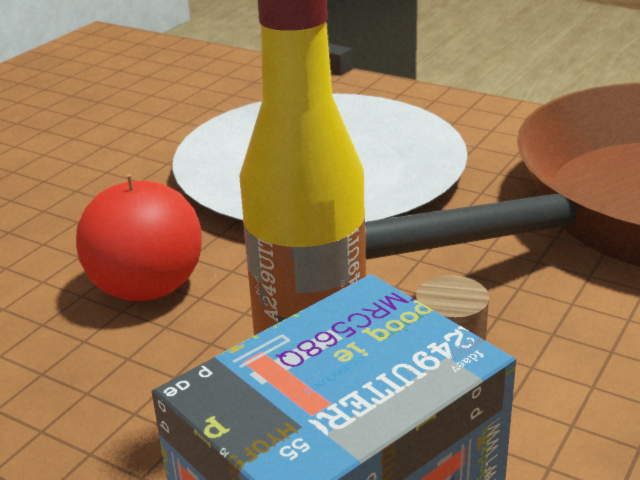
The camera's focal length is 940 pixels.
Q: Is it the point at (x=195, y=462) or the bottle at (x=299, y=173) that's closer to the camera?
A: the point at (x=195, y=462)
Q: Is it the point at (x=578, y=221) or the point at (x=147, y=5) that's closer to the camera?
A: the point at (x=578, y=221)
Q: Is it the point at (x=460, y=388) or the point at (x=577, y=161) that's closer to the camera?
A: the point at (x=460, y=388)
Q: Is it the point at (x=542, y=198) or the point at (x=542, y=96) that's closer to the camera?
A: the point at (x=542, y=198)
